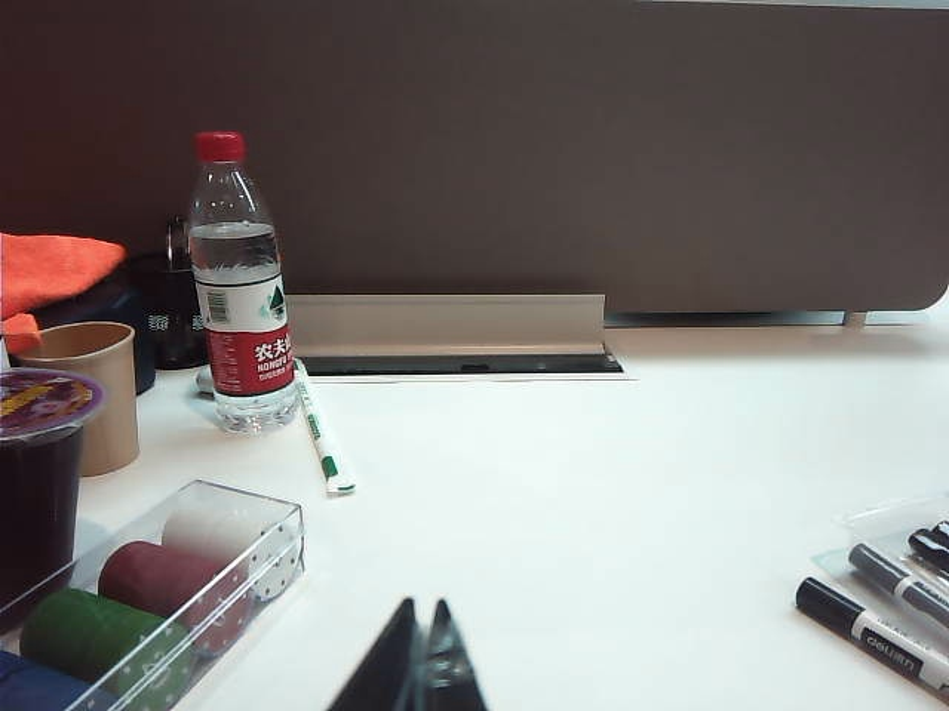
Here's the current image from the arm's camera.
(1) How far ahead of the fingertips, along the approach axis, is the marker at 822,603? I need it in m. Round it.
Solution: 0.18 m
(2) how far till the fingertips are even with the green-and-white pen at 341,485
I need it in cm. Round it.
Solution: 30 cm
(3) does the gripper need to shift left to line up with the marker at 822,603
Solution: no
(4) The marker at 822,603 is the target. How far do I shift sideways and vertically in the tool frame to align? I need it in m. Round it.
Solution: right by 0.18 m; down by 0.20 m
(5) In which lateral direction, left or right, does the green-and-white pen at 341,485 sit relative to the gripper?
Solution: left
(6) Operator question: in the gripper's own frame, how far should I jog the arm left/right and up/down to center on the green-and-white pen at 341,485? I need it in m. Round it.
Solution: left by 0.09 m; down by 0.22 m
